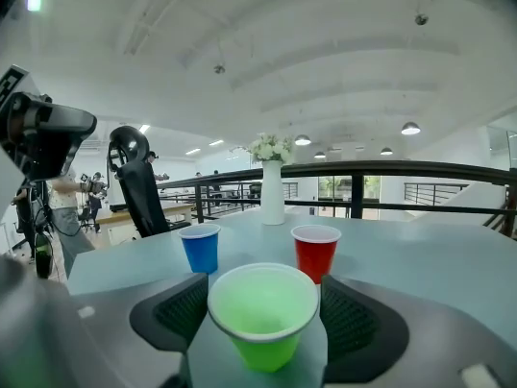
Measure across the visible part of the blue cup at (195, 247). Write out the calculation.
Actual size: about 5.5 cm
Opposite edges: (183, 247), (217, 249)
Size in the image = sqrt((217 - 183)^2 + (249 - 247)^2) = 34 px
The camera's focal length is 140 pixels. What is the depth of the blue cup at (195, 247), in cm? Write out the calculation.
Distance = focal length * actual size / size in the image = 140 * 5.5 / 34 = 22.6 cm
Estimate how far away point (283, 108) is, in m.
4.14
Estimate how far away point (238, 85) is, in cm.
314.9
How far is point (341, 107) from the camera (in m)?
3.66
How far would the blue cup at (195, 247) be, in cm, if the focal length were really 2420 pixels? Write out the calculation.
Distance = focal length * actual size / size in the image = 2420 * 5.5 / 34 = 391.5 cm
